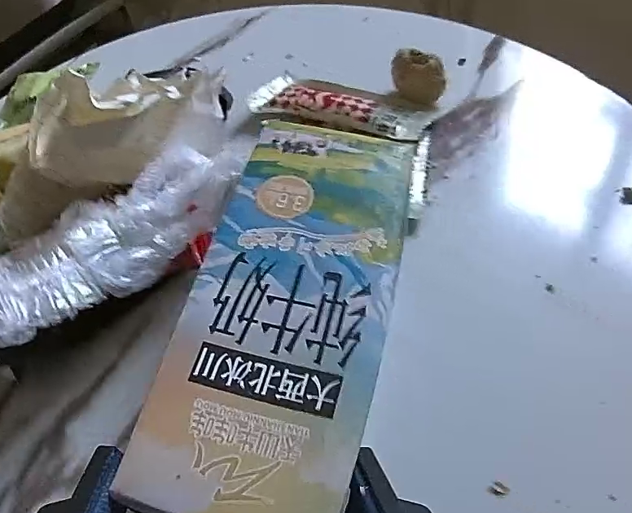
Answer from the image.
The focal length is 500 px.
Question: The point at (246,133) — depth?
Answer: That's 22.2 centimeters.

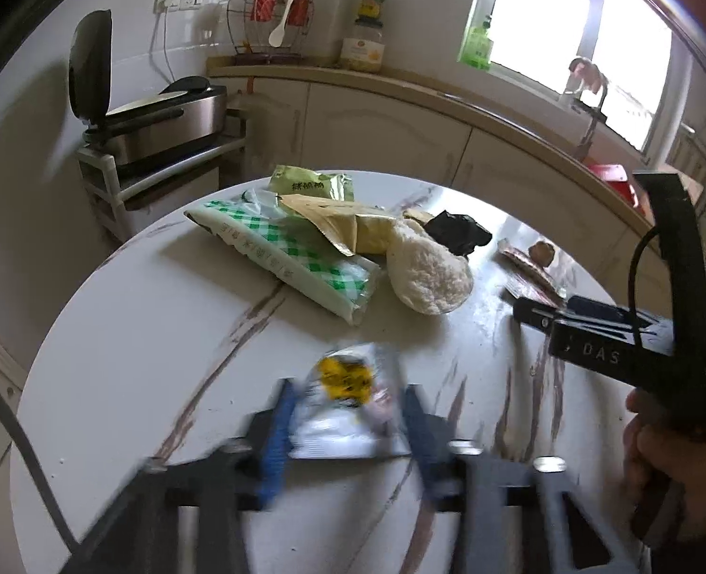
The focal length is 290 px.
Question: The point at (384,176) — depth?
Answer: That's 36.0 centimeters.

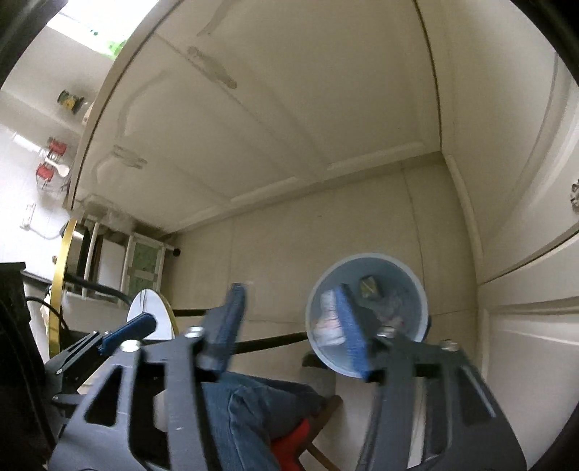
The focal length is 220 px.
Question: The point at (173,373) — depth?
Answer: That's 5.4 centimeters.

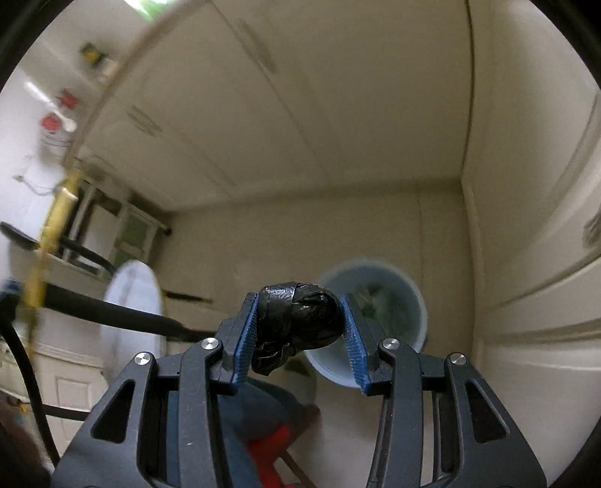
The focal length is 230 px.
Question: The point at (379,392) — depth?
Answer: That's 6.5 centimeters.

